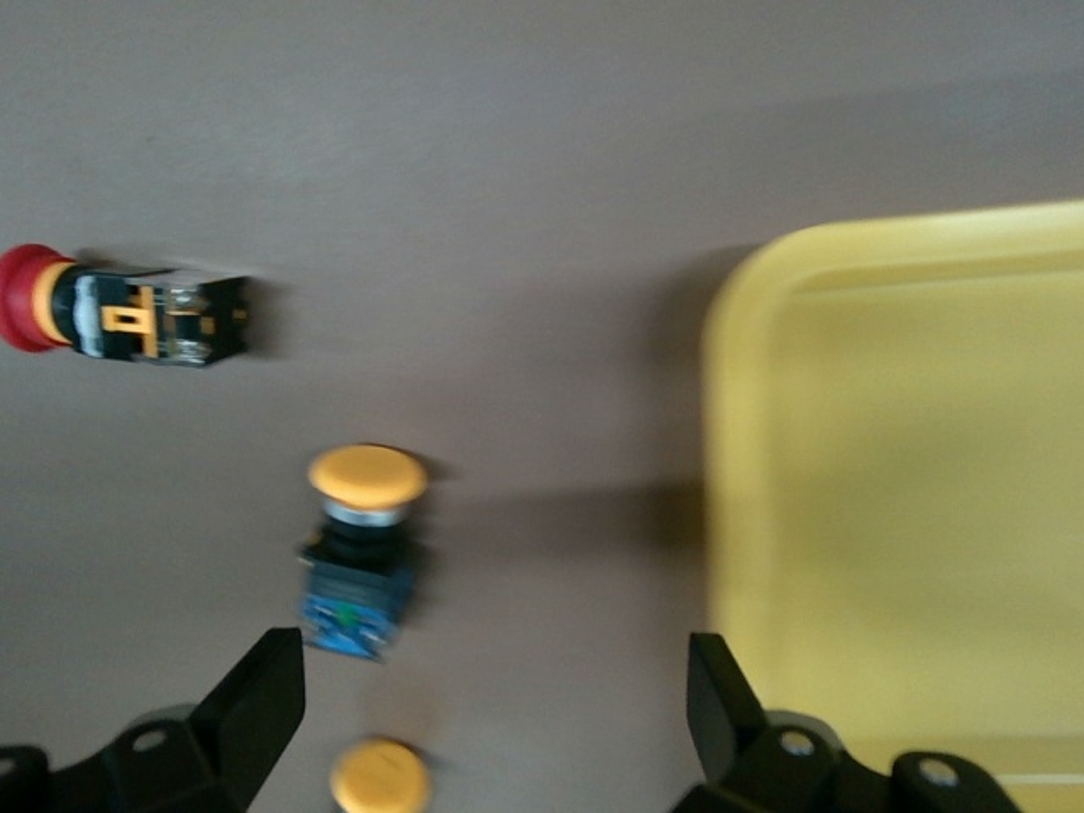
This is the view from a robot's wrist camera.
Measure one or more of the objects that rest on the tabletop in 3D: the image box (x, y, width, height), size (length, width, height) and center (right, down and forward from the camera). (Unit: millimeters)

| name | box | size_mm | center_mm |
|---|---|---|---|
| yellow push button switch | [308, 445, 119, 67] | [41, 17, 30] | [-63, 25, 248] |

